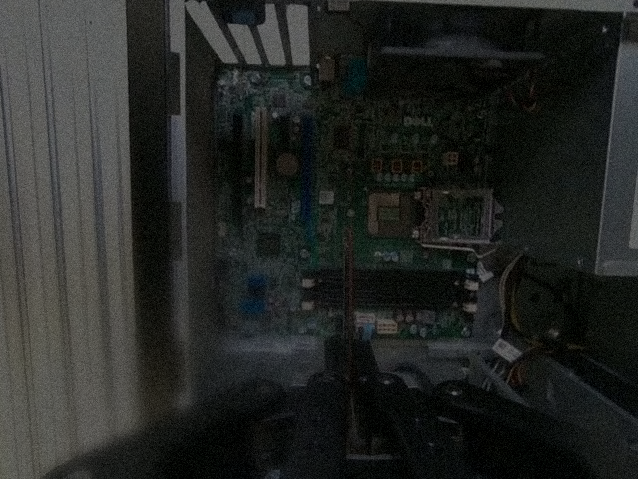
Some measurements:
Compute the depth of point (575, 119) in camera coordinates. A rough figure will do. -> about 25 cm
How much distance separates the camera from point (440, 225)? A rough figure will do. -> about 37 cm
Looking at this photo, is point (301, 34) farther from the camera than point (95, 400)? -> no
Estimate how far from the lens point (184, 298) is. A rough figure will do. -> about 22 cm
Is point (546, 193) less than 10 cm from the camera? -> no
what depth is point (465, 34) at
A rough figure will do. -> about 21 cm
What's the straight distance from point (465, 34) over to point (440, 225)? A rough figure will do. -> about 19 cm
